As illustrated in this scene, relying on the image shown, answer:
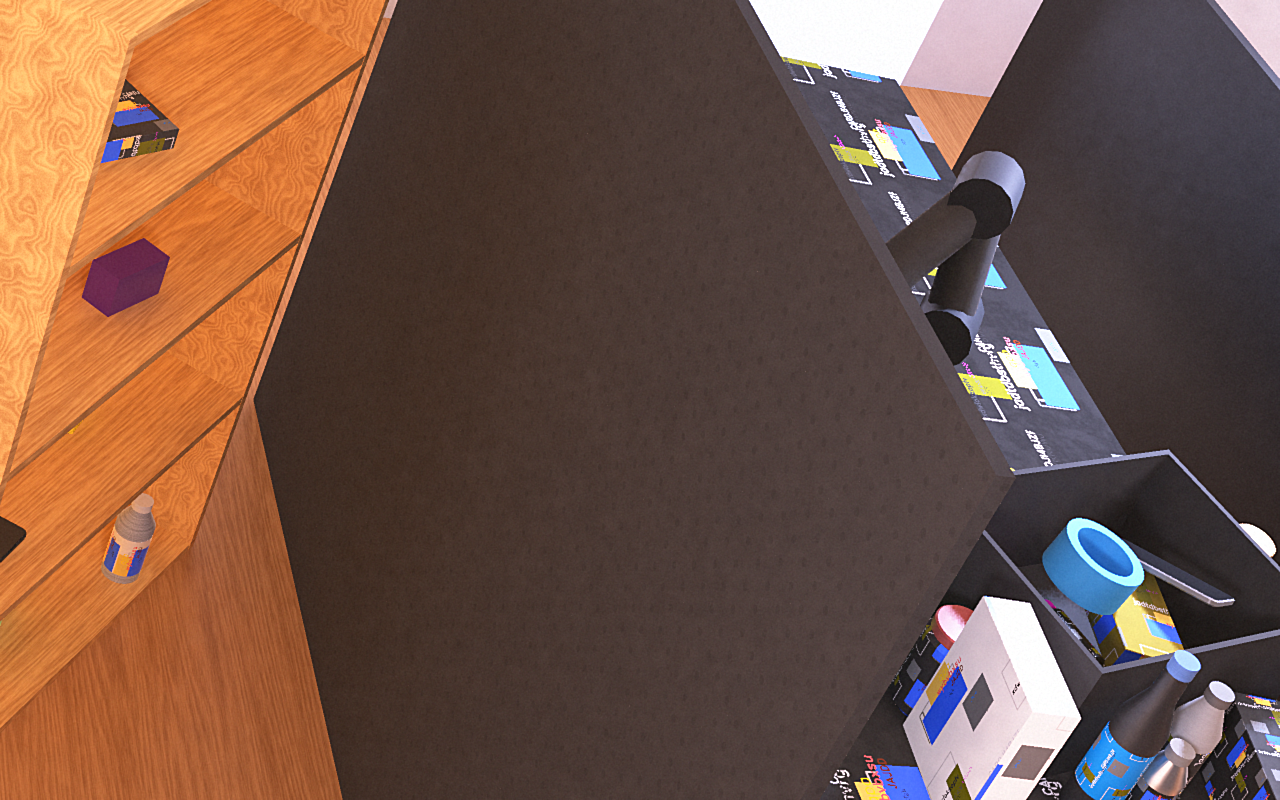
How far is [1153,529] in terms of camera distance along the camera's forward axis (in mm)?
2915

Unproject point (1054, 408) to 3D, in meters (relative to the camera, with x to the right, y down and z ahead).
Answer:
(0.562, 0.012, 3.218)

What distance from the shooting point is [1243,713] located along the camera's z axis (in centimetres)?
265.6

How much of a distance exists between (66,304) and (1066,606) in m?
1.29

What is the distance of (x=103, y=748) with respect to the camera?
10.654ft

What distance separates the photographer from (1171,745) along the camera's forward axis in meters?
2.52

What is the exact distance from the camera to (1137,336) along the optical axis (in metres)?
3.52

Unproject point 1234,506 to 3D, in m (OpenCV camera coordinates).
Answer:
(0.823, 0.147, 3.285)

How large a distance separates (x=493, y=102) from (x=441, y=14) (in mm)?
282

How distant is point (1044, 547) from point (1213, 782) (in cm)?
36.3

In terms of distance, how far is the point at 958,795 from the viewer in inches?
96.00

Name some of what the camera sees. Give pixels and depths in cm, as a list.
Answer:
- box (992,709): 240.6 cm

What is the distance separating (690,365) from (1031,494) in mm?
499

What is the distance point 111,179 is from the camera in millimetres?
2682

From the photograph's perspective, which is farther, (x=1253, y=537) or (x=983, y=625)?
(x=1253, y=537)

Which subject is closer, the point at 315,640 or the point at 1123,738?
the point at 1123,738

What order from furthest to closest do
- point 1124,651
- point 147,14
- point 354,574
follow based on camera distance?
point 354,574
point 1124,651
point 147,14

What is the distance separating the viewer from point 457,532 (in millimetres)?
3064
